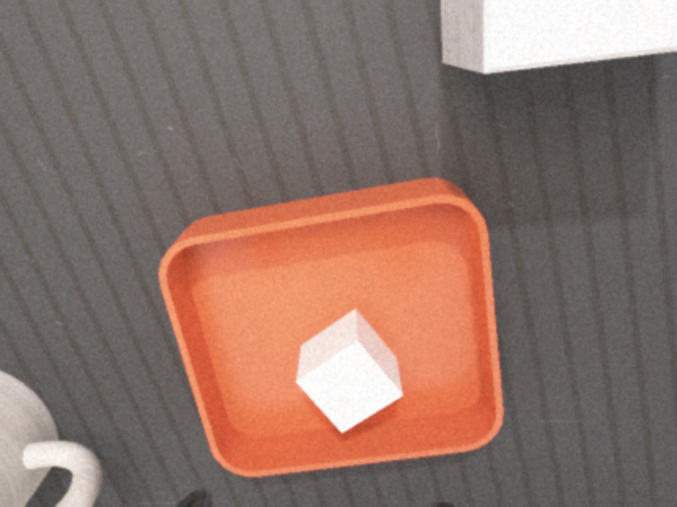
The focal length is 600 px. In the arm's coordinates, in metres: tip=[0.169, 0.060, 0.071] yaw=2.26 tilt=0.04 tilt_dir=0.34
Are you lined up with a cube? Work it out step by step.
Cube: at (348, 370)
Spot straight below the gripper: (326, 393)
Error right in the picture ≈ 0.008 m
Error up in the picture ≈ 0.009 m
Picture right, in the arm's axes = (cos(yaw), sin(yaw)) = (cos(2.26), sin(2.26)) = (-0.636, 0.772)
Picture up, in the arm's axes = (-sin(yaw), cos(yaw)) = (-0.772, -0.636)
Move = error right × picture right + error up × picture up = 0.008 × (-0.636, 0.772) + 0.009 × (-0.772, -0.636) = (-0.012, 0.000) m
New position = tip + move = (0.169, 0.060) + (-0.012, 0.000) = (0.157, 0.060) m
Distance to move = √((-0.012)² + 0.000²) = 0.012 m
Lined up (within 0.02 m)? 0.012 < 0.02, so yes
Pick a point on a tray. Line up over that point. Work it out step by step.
Tray: at (314, 285)
Spot straight below the gripper: (326, 393)
Error right in the picture ≈ -0.006 m
Error up in the picture ≈ 0.029 m
Picture right, in the arm's axes = (cos(yaw), sin(yaw)) = (cos(2.26), sin(2.26)) = (-0.636, 0.772)
Picture up, in the arm's axes = (-sin(yaw), cos(yaw)) = (-0.772, -0.636)
Move = error right × picture right + error up × picture up = -0.006 × (-0.636, 0.772) + 0.029 × (-0.772, -0.636) = (-0.019, -0.023) m
New position = tip + move = (0.169, 0.060) + (-0.019, -0.023) = (0.150, 0.037) m
Distance to move = √((-0.019)² + (-0.023)²) = 0.030 m
Lined up to begin with (within 0.02 m)? 0.030 ≥ 0.02, so no
